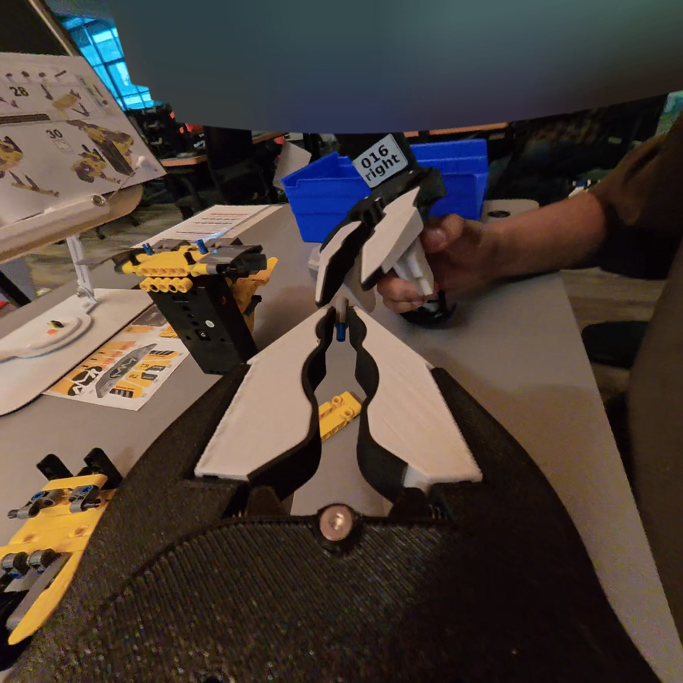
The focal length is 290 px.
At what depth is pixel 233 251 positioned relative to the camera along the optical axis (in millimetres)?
197

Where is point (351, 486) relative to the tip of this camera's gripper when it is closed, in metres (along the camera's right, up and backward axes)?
(0.007, -0.111, -0.039)

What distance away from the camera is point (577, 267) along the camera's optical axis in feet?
1.153

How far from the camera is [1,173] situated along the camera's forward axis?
25.7cm

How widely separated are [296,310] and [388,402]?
287mm

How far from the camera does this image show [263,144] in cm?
248.7

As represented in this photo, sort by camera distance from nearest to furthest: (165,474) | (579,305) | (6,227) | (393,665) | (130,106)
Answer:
1. (393,665)
2. (165,474)
3. (6,227)
4. (579,305)
5. (130,106)

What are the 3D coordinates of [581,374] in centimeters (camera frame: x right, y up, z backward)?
(19.6, -2.7, -23.4)

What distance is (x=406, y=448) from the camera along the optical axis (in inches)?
2.74

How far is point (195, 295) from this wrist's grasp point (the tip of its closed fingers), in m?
0.127

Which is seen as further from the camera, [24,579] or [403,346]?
[24,579]

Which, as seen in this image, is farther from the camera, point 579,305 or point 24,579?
point 579,305

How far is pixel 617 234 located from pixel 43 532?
21.88 inches

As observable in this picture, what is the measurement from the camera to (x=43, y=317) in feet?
1.353

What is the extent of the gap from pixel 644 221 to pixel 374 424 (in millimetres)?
382

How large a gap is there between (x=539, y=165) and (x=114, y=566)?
2028 millimetres

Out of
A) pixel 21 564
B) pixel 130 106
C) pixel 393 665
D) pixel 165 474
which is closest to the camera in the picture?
pixel 393 665

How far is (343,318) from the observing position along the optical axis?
5.48 inches

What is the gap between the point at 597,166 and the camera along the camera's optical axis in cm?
155.5

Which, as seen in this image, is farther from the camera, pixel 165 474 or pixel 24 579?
pixel 24 579

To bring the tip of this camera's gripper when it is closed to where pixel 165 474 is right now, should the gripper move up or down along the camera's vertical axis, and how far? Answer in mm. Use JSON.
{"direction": "down", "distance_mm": 44}

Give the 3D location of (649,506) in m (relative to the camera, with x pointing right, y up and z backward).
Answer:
(0.183, -0.098, -0.170)

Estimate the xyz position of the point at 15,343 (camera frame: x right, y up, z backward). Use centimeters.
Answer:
(-42.0, -0.2, -36.8)

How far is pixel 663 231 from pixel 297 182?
42.8 centimetres

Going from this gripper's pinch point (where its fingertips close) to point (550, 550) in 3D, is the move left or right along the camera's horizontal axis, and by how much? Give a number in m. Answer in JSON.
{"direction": "right", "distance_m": 0.038}

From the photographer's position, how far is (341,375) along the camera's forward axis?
0.874 ft

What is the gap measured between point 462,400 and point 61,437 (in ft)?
1.105
